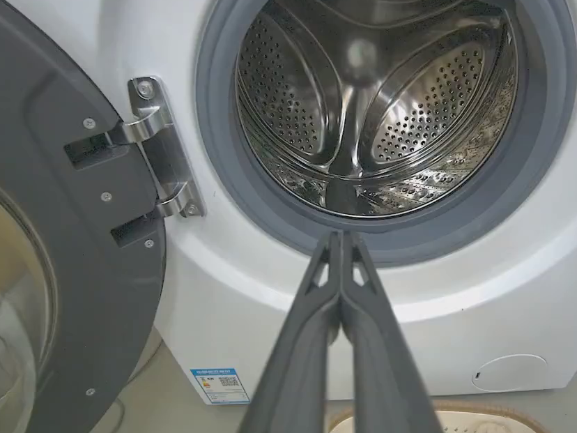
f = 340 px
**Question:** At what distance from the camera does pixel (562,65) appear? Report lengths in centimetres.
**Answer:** Roughly 24.3 cm

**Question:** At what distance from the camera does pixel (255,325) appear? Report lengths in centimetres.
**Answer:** Roughly 45.4 cm

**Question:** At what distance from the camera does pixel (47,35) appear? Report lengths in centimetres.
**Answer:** Roughly 25.8 cm

